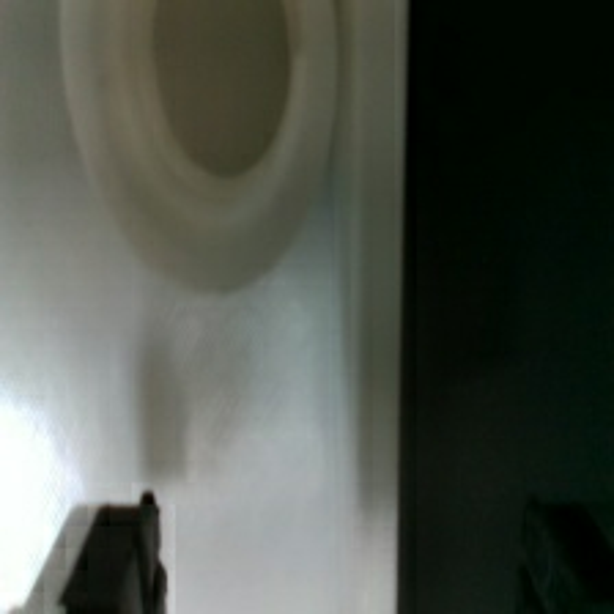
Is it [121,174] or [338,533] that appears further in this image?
[338,533]

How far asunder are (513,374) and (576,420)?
2.0cm

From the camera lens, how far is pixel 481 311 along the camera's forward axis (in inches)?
4.15

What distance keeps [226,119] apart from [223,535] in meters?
0.057

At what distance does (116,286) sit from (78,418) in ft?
0.067

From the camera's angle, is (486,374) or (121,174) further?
(486,374)

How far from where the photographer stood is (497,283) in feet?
0.343

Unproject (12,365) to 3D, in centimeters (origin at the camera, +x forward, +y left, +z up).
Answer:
(9.5, 6.6, -0.8)

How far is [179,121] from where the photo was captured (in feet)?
0.300

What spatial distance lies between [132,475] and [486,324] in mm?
88

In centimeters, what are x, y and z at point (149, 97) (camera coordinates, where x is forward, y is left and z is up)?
(8.8, 3.3, 2.3)

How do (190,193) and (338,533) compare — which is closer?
(190,193)

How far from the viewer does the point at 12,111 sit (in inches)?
3.39

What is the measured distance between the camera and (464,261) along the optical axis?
10.2cm

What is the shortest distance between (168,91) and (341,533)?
72mm

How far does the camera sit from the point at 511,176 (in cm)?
10.0

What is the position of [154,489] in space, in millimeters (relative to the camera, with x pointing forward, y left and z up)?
(104, 38, -25)

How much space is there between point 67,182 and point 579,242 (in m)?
0.116

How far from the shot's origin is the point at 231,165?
94 millimetres

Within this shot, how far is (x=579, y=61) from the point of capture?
0.097m

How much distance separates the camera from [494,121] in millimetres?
97
